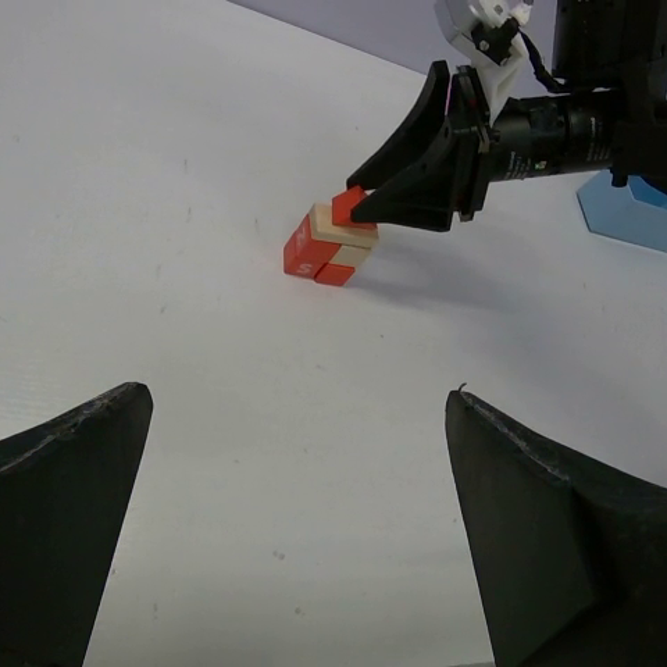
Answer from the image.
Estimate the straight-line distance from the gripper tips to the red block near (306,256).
That's about 13.6 inches.
